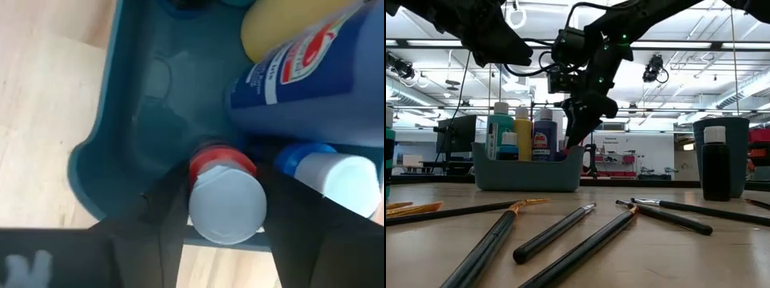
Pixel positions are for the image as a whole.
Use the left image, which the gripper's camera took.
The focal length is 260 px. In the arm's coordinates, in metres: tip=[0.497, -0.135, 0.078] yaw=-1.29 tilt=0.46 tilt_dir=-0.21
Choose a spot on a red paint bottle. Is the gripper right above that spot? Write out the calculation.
Red paint bottle: pixel (225, 196)
Going straight down, the gripper lands at: (228, 189)
Offset right in the picture ~ -0.008 m
Offset up in the picture ~ 0.001 m
Picture right, in the arm's axes = (cos(yaw), sin(yaw)) = (cos(-1.29), sin(-1.29)) = (0.277, -0.961)
Picture up, in the arm's axes = (-sin(yaw), cos(yaw)) = (0.961, 0.277)
Move = offset right * picture right + offset up * picture up = -0.008 * (0.277, -0.961) + 0.001 * (0.961, 0.277) = (-0.001, 0.008) m
Target = tip + move = (0.497, -0.135) + (-0.001, 0.008) = (0.496, -0.127) m
Distance to move = sqrt((-0.001)**2 + 0.008**2) = 0.008 m
Lined up (within 0.02 m)? 0.008 < 0.02, so yes
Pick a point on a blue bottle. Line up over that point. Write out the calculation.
Blue bottle: pixel (333, 172)
Going straight down, the gripper lands at: (228, 189)
Offset right in the picture ~ 0.033 m
Offset up in the picture ~ 0.008 m
Picture right, in the arm's axes = (cos(yaw), sin(yaw)) = (cos(-1.29), sin(-1.29)) = (0.277, -0.961)
Picture up, in the arm's axes = (-sin(yaw), cos(yaw)) = (0.961, 0.277)
Move = offset right * picture right + offset up * picture up = 0.033 * (0.277, -0.961) + 0.008 * (0.961, 0.277) = (0.017, -0.029) m
Target = tip + move = (0.497, -0.135) + (0.017, -0.029) = (0.514, -0.164) m
Distance to move = sqrt(0.017**2 + (-0.029)**2) = 0.034 m
Lined up already (within 0.02 m)? 0.034 >= 0.02, so no
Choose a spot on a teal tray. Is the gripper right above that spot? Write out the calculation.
Teal tray: pixel (121, 120)
Going straight down, the gripper lands at: (228, 189)
Offset right in the picture ~ -0.048 m
Offset up in the picture ~ 0.037 m
Picture right, in the arm's axes = (cos(yaw), sin(yaw)) = (cos(-1.29), sin(-1.29)) = (0.277, -0.961)
Picture up, in the arm's axes = (-sin(yaw), cos(yaw)) = (0.961, 0.277)
Move = offset right * picture right + offset up * picture up = -0.048 * (0.277, -0.961) + 0.037 * (0.961, 0.277) = (0.022, 0.056) m
Target = tip + move = (0.497, -0.135) + (0.022, 0.056) = (0.519, -0.079) m
Distance to move = sqrt(0.022**2 + 0.056**2) = 0.060 m
Lined up (within 0.02 m)? 0.060 >= 0.02, so no
